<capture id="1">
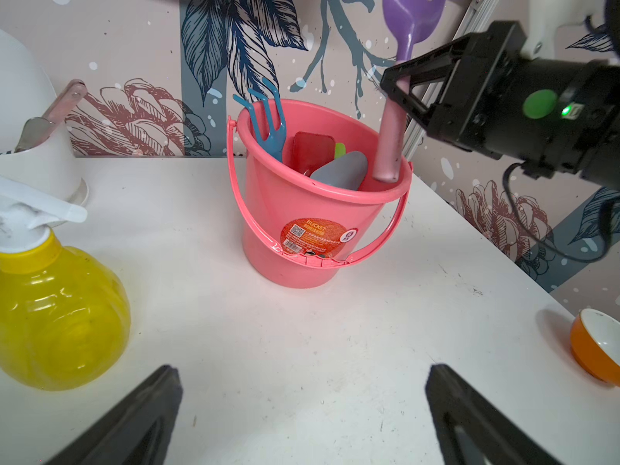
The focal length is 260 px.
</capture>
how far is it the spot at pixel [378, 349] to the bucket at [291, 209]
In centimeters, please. 21.2 cm
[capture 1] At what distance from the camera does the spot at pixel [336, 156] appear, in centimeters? 40.0 cm
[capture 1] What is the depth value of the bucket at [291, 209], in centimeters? 25.5 cm
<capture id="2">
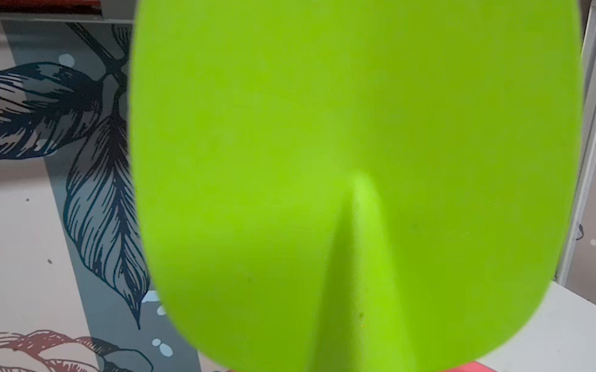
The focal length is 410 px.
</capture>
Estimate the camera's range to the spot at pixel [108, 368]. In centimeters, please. 41.3 cm
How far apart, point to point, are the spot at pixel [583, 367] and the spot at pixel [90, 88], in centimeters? 56.4 cm
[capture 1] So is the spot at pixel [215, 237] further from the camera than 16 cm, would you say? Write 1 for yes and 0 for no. 1
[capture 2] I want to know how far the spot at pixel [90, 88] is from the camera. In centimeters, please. 36.2 cm
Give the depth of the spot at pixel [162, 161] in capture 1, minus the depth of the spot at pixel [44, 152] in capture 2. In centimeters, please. 11.7 cm
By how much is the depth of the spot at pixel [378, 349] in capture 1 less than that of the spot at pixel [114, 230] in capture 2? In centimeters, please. 5.2 cm
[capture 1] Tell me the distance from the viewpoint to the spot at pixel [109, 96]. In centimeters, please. 43.4 cm
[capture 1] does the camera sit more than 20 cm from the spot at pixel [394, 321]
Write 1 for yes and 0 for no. 1
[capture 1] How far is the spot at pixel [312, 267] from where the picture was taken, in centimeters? 28.7 cm
